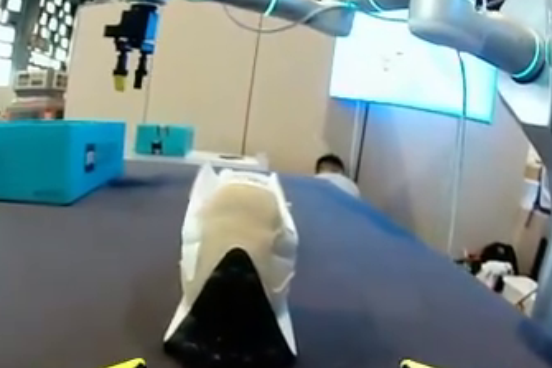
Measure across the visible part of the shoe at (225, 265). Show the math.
True size ≈ 7.6 cm
Opposite edges: (179, 265), (295, 267)
Size in pixels = √((295 − 179)² + (267 − 265)²) = 116 px
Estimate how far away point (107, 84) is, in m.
2.368
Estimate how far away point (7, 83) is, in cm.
456.5
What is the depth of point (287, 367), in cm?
23.5
